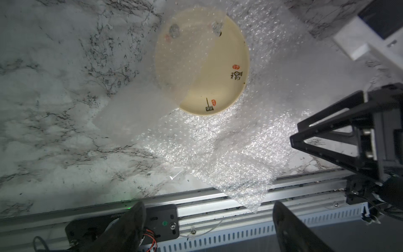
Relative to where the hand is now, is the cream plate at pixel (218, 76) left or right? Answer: right
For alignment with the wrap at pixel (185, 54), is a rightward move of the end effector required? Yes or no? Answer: no
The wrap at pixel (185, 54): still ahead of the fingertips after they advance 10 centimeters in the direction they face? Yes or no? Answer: yes
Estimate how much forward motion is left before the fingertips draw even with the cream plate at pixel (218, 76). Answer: 0.197 meters
